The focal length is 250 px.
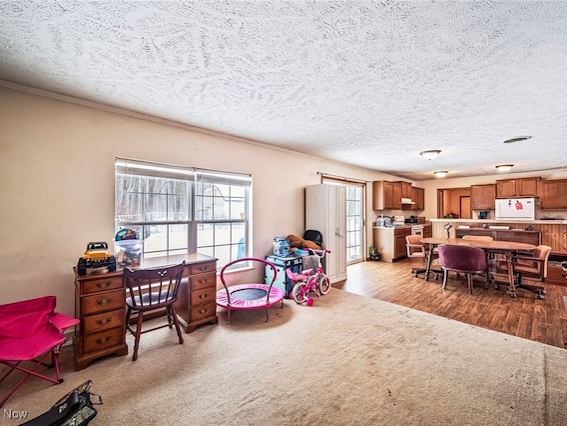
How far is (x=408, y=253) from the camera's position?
561cm

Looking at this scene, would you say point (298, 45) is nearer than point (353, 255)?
Yes

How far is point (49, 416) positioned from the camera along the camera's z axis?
1.56m

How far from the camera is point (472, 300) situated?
3.69 m

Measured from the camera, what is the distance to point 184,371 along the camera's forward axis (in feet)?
6.95

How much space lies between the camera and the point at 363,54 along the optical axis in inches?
72.6

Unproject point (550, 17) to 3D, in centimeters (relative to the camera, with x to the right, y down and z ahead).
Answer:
(157, -114, 144)

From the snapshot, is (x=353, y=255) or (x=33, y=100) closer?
(x=33, y=100)

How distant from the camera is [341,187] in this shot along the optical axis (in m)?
4.86

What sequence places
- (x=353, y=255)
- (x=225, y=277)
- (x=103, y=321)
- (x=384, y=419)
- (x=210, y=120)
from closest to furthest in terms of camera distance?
(x=384, y=419) → (x=103, y=321) → (x=210, y=120) → (x=225, y=277) → (x=353, y=255)

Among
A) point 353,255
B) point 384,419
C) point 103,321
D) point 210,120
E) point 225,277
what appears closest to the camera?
point 384,419

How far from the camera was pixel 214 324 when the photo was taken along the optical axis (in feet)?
9.78

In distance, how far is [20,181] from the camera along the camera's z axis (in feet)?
7.94

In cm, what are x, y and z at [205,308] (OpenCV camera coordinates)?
(-89, 109, 294)

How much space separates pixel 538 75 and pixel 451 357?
2.51 meters

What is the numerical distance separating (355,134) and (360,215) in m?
3.42

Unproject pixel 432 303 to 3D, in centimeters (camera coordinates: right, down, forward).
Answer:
(215, 129, 357)

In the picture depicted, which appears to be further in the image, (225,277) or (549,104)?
(225,277)

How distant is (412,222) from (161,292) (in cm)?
748

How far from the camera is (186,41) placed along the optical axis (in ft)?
5.79

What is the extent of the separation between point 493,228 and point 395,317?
518 cm

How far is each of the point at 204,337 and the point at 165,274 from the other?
81 centimetres

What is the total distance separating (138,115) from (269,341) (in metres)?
2.94
